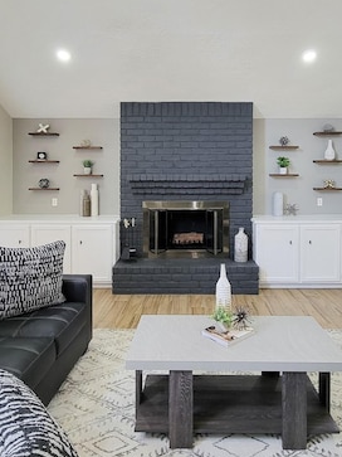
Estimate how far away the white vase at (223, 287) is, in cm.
262.1
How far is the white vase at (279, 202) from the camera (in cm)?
576.2
